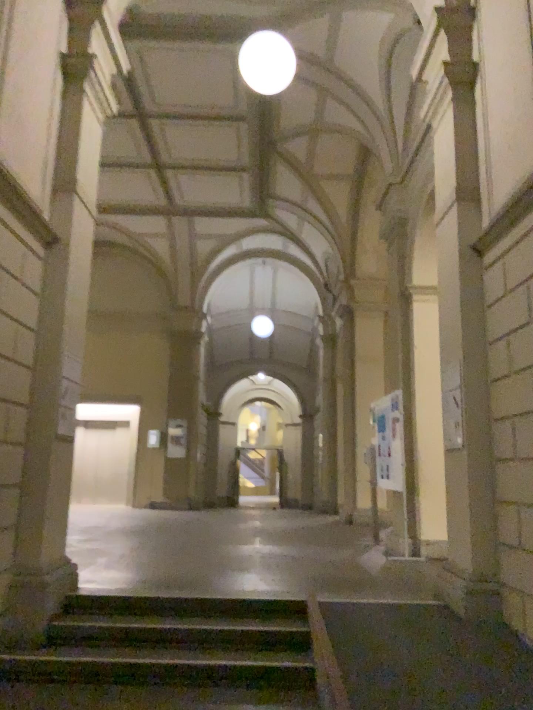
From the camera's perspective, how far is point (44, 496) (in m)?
4.28

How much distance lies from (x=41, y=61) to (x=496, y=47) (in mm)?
3293

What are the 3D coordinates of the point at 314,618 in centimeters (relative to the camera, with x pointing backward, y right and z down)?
(-385, 31, 176)

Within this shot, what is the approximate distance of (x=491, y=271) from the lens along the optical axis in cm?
434

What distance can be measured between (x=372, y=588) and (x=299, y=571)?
0.68 metres

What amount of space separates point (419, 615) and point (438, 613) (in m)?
0.15

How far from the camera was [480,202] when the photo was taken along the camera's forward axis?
4.52m

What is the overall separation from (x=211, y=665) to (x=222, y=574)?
3.68ft

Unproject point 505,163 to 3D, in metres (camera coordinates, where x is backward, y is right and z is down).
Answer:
(-4.30, 1.74, -1.33)

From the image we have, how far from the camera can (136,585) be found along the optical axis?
15.3 ft

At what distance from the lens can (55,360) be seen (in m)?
4.45

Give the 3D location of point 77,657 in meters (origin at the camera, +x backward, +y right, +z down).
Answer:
(-3.80, -1.20, 1.99)

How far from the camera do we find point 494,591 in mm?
4090

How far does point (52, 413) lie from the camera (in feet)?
14.4

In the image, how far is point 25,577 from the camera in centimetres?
403

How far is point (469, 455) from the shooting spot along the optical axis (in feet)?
14.5

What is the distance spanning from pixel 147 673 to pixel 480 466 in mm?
2684

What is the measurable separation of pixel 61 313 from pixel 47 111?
1574 millimetres
